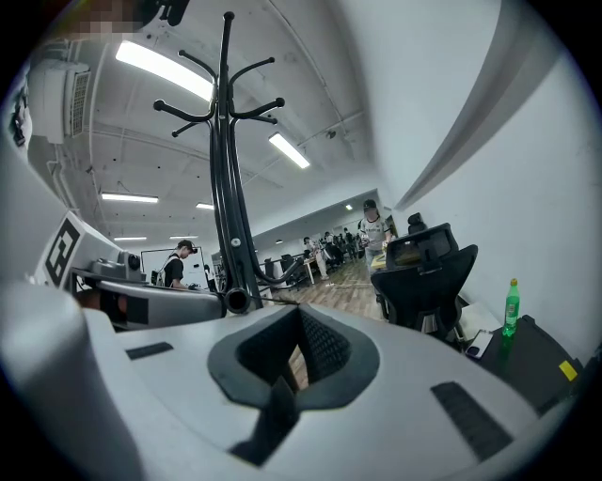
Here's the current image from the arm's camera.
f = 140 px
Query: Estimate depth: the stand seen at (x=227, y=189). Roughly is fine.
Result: ~0.2 meters.
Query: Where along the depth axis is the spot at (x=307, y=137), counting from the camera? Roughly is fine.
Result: ~2.5 meters.
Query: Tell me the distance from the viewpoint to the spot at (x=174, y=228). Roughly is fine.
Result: ~4.4 meters.
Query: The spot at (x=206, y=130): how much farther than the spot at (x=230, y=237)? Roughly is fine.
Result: ~1.6 meters.
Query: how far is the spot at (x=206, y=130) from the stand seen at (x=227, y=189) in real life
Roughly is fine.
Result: ~2.8 meters.
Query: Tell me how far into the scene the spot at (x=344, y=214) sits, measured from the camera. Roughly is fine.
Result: ~4.3 meters.
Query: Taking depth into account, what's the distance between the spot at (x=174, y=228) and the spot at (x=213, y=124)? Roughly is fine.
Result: ~6.2 meters.
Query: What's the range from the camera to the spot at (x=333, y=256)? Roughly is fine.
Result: ~4.6 meters.
